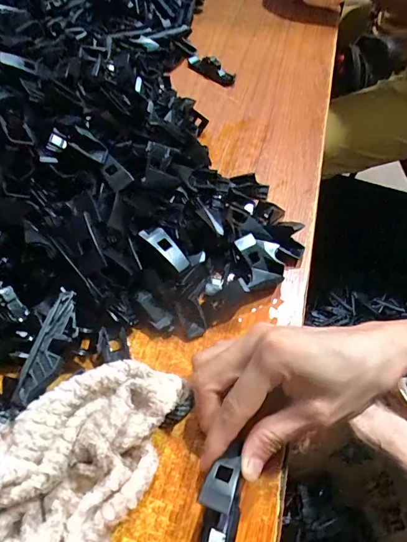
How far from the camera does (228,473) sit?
0.705 ft

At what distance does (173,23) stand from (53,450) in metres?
0.583

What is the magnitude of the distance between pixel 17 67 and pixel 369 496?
0.660m

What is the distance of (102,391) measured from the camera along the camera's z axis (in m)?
0.243

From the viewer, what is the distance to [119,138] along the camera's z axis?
324 millimetres

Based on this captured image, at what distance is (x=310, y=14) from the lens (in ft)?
2.079

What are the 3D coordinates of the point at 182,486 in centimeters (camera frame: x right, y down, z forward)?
(-1.3, 12.6, 23.0)

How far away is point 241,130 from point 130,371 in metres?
0.299

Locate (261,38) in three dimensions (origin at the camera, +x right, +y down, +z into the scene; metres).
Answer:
(0.085, -0.343, 0.581)

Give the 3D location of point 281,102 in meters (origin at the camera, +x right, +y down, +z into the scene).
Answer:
(0.093, -0.200, 0.468)

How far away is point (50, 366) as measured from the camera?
0.790ft

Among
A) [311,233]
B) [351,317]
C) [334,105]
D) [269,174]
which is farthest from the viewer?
[351,317]

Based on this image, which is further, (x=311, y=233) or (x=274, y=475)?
(x=311, y=233)

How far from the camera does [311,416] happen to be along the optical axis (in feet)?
0.693

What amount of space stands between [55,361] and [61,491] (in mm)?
72

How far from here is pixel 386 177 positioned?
0.807 meters

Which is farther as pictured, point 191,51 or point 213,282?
point 191,51

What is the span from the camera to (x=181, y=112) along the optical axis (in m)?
0.419

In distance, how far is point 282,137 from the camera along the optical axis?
430 mm

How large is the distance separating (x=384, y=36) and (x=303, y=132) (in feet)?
1.501

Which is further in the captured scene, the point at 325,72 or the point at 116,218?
the point at 325,72

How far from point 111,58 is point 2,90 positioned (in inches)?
7.19

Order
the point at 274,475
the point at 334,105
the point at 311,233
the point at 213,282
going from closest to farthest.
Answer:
the point at 274,475, the point at 213,282, the point at 311,233, the point at 334,105
